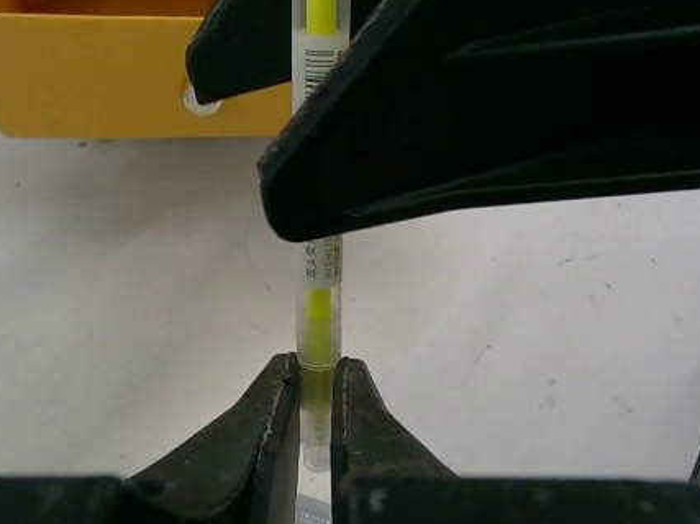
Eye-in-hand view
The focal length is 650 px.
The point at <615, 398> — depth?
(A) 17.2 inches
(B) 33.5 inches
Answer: A
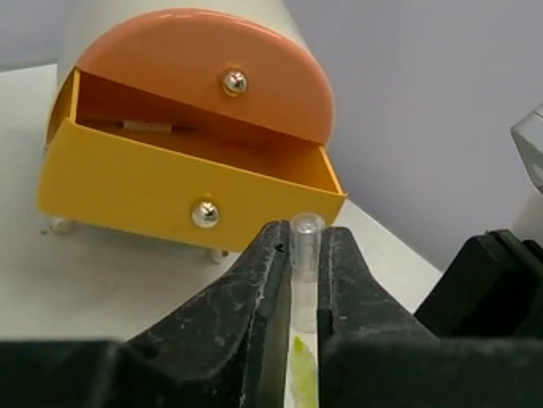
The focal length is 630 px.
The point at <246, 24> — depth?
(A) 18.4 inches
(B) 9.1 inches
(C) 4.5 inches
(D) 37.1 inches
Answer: A
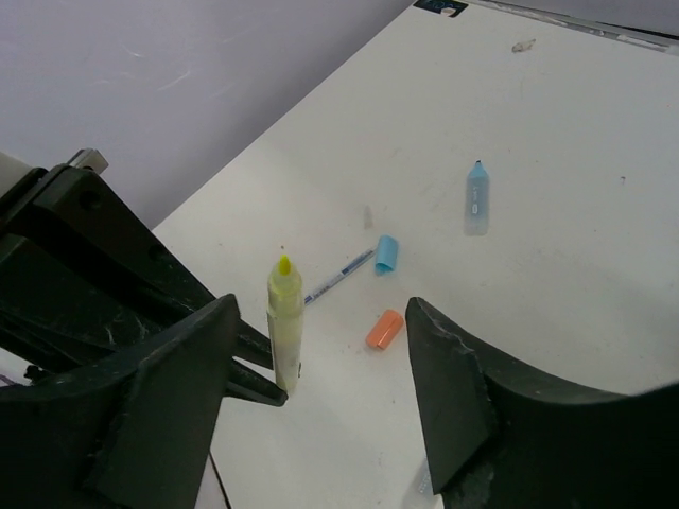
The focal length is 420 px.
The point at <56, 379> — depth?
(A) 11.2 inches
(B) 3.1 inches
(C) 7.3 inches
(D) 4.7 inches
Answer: B
